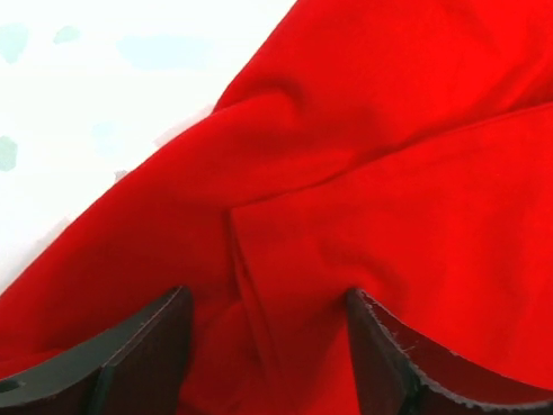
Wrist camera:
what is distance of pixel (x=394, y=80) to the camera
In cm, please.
14.4 centimetres.

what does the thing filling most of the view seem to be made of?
it seems to be made of soft, smooth fabric.

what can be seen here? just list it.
red cloth, white surface with pale blue-green patches, two dark gripper fingers

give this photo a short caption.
gripper over folded red cloth

